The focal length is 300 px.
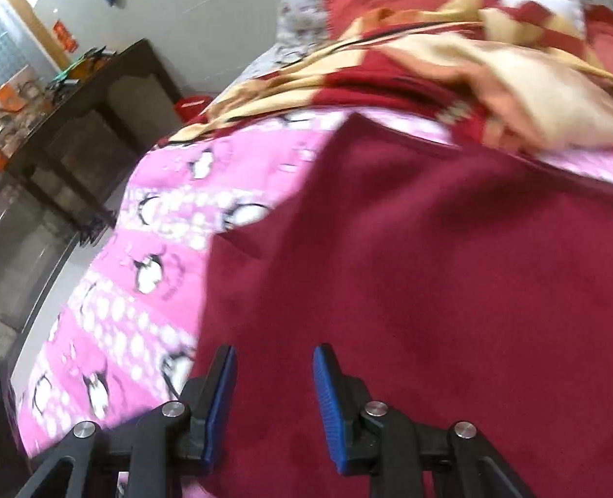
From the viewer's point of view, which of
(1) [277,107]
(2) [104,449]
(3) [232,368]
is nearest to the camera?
(2) [104,449]

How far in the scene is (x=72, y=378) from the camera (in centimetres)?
23.1

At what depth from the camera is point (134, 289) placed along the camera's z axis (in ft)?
0.871

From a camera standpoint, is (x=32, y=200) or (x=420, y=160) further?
(x=32, y=200)

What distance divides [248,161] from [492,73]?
233 millimetres

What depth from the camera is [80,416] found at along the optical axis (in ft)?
0.680

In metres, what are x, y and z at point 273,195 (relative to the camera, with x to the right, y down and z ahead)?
(-0.027, -0.044, 0.244)

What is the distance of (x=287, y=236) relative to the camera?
196 millimetres

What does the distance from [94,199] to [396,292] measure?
4.913 feet

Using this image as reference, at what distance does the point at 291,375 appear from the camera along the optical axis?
0.535ft

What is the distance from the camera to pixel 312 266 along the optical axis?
0.189 meters

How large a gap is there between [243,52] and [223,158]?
1201mm

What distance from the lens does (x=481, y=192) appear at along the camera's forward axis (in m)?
0.156

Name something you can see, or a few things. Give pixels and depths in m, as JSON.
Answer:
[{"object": "garment", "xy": [446, 289], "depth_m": 0.159}, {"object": "pink blanket", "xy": [129, 299], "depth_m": 0.260}, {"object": "dark wooden table", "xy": [80, 109], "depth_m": 1.030}]

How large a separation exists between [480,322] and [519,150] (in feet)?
0.429

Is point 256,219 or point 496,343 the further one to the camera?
point 256,219

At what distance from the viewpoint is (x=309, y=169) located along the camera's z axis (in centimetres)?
20.3

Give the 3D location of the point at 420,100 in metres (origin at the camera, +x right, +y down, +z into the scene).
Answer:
(0.102, -0.130, 0.227)
